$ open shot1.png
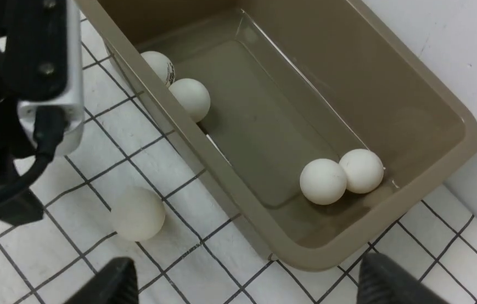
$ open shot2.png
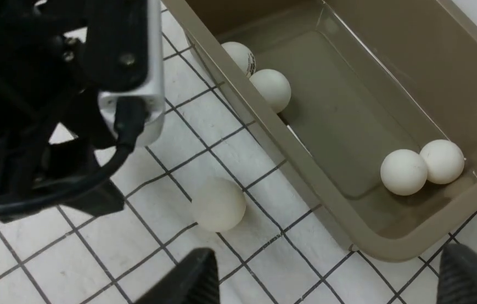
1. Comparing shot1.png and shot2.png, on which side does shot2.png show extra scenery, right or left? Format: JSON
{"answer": "left"}
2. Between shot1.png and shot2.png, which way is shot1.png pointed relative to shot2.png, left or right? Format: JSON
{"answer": "right"}
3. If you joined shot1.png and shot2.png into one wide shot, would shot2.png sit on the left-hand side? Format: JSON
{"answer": "yes"}
